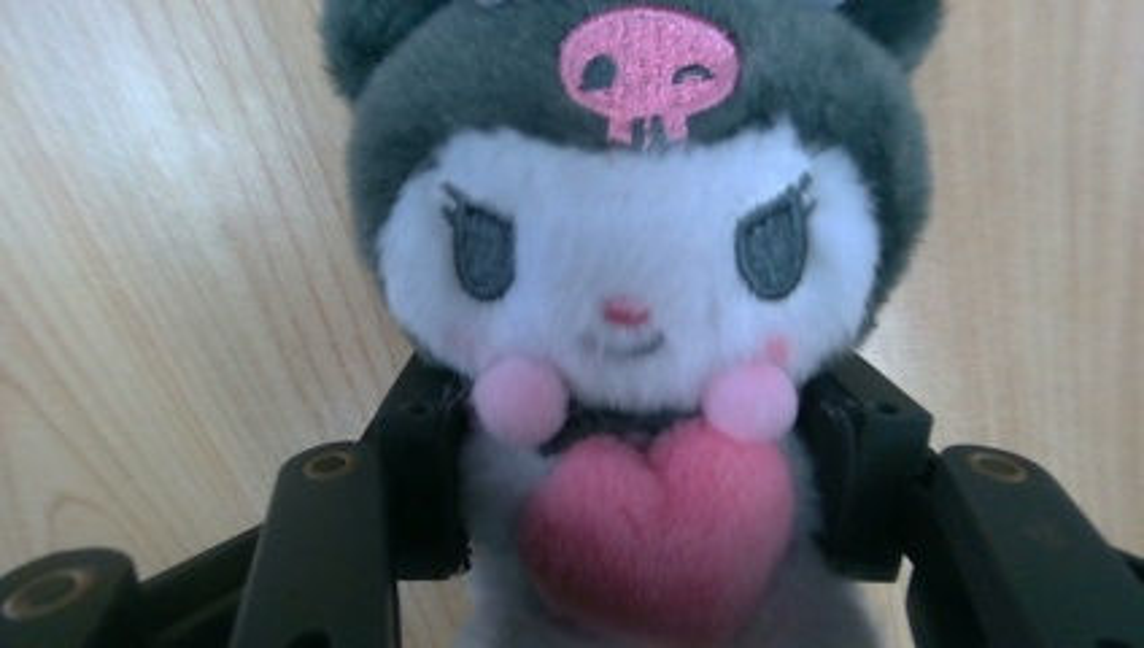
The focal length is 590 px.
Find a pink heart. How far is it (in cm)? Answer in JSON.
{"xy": [656, 533], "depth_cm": 6.8}
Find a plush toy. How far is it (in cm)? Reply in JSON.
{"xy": [627, 284], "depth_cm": 6.9}
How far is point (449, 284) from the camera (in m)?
0.073
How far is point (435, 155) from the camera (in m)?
0.069
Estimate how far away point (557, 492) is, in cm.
7.1
